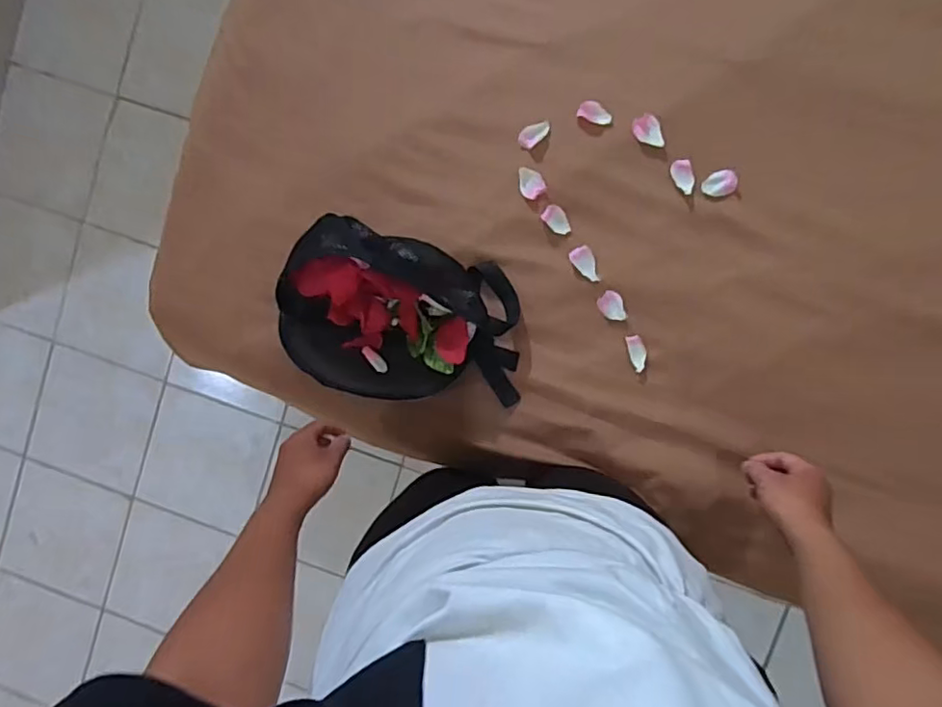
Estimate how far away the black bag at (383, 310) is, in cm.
74.4
